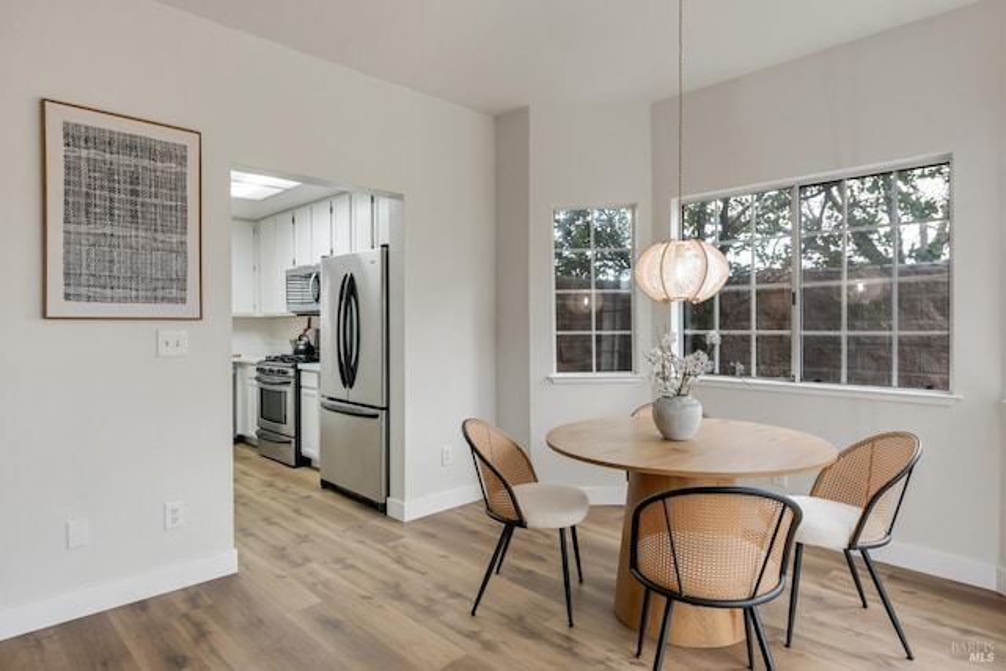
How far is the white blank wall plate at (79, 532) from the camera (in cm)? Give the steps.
Edges: (77, 519), (77, 548)
Physical size ≈ 12.7 cm
Size in the image = 548 - 519 = 29 px
Focal length ≈ 580 px
Depth = focal length * physical size / size in the image = 580 * 12.7 / 29 = 254.0 cm
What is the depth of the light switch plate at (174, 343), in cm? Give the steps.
Edges: (156, 343), (188, 343)
Physical size ≈ 15.2 cm
Size in the image = 188 - 156 = 32 px
Depth = focal length * physical size / size in the image = 580 * 15.2 / 32 = 275.5 cm
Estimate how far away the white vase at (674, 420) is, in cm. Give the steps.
Edges: (652, 417), (703, 417)
Physical size ≈ 21.2 cm
Size in the image = 703 - 652 = 51 px
Depth = focal length * physical size / size in the image = 580 * 21.2 / 51 = 241.1 cm
